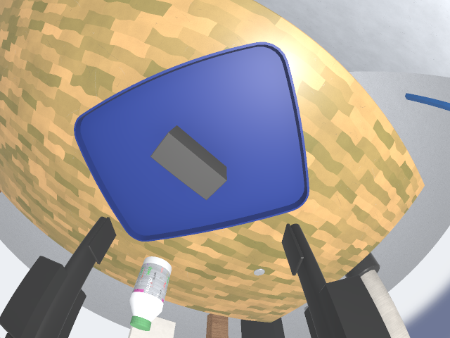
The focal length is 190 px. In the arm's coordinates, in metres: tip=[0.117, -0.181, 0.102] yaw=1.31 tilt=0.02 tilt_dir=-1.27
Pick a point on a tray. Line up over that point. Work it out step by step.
Tray: pixel (221, 119)
Where the gripper would land: (206, 168)
Error right in the picture ≈ 0.013 m
Error up in the picture ≈ 0.041 m
Picture right, in the arm's axes = (cos(yaw), sin(yaw)) = (cos(1.31), sin(1.31)) = (0.258, 0.966)
Picture up, in the arm's axes = (-sin(yaw), cos(yaw)) = (-0.966, 0.258)
Move = error right × picture right + error up × picture up = 0.013 × (0.258, 0.966) + 0.041 × (-0.966, 0.258) = (-0.036, 0.023) m
Goal = tip + move = (0.117, -0.181) + (-0.036, 0.023) = (0.081, -0.158) m
Length of the move = √((-0.036)² + 0.023²) = 0.043 m
Lined up before the move (within 0.02 m)? 0.043 ≥ 0.02, so no
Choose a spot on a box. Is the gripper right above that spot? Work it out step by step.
Box: pixel (190, 163)
Where the gripper would land: (206, 168)
Error right in the picture ≈ -0.015 m
Error up in the picture ≈ 0.005 m
Picture right, in the arm's axes = (cos(yaw), sin(yaw)) = (cos(1.31), sin(1.31)) = (0.258, 0.966)
Picture up, in the arm's axes = (-sin(yaw), cos(yaw)) = (-0.966, 0.258)
Move = error right × picture right + error up × picture up = -0.015 × (0.258, 0.966) + 0.005 × (-0.966, 0.258) = (-0.009, -0.013) m
Goal = tip + move = (0.117, -0.181) + (-0.009, -0.013) = (0.108, -0.194) m
Length of the move = √((-0.009)² + (-0.013)²) = 0.016 m
Lined up (within 0.02 m)? 0.016 < 0.02, so yes
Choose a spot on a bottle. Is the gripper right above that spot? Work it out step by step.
Bottle: pixel (149, 292)
Where the gripper would land: (206, 168)
Error right in the picture ≈ -0.090 m
Error up in the picture ≈ -0.186 m
Picture right, in the arm's axes = (cos(yaw), sin(yaw)) = (cos(1.31), sin(1.31)) = (0.258, 0.966)
Picture up, in the arm's axes = (-sin(yaw), cos(yaw)) = (-0.966, 0.258)
Move = error right × picture right + error up × picture up = -0.090 × (0.258, 0.966) + (-0.186) × (-0.966, 0.258) = (0.156, -0.135) m
Goal = tip + move = (0.117, -0.181) + (0.156, -0.135) = (0.273, -0.316) m
Length of the move = √(0.156² + (-0.135)²) = 0.206 m
Lined up (within 0.02 m)? 0.206 ≥ 0.02, so no
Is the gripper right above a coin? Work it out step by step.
Coin: pixel (259, 272)
Where the gripper would land: (206, 168)
Error right in the picture ≈ 0.082 m
Error up in the picture ≈ -0.215 m
Picture right, in the arm's axes = (cos(yaw), sin(yaw)) = (cos(1.31), sin(1.31)) = (0.258, 0.966)
Picture up, in the arm's axes = (-sin(yaw), cos(yaw)) = (-0.966, 0.258)
Move = error right × picture right + error up × picture up = 0.082 × (0.258, 0.966) + (-0.215) × (-0.966, 0.258) = (0.229, 0.024) m
Goal = tip + move = (0.117, -0.181) + (0.229, 0.024) = (0.346, -0.157) m
Length of the move = √(0.229² + 0.024²) = 0.230 m
Lined up (within 0.02 m)? 0.230 ≥ 0.02, so no
